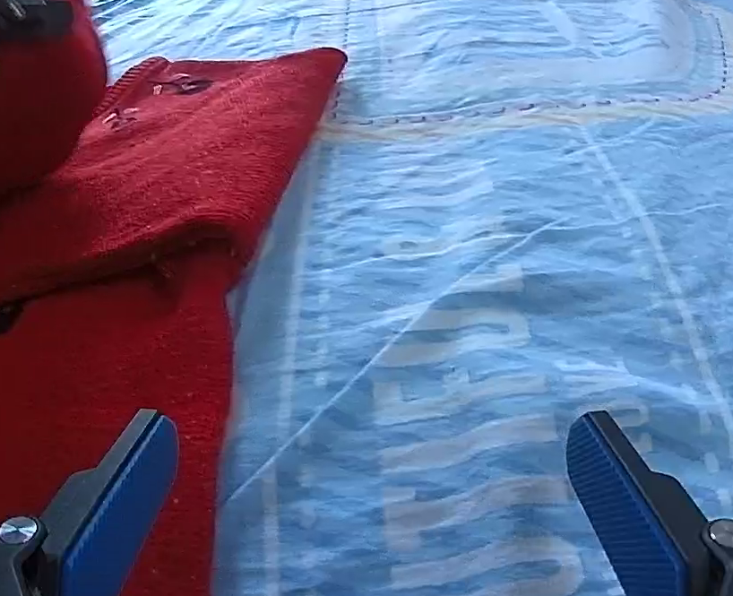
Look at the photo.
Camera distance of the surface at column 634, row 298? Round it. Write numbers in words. Sixteen centimetres
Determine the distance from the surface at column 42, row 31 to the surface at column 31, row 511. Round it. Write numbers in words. Eighteen centimetres
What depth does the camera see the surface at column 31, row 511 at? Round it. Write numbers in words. Thirteen centimetres
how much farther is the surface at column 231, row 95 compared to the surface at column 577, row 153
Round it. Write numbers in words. Five centimetres
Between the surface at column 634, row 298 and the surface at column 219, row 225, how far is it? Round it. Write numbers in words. Fourteen centimetres
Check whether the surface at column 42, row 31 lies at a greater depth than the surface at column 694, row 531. Yes
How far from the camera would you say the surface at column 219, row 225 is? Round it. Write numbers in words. Eighteen centimetres
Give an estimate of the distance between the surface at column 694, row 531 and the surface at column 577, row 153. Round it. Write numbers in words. Eighteen centimetres
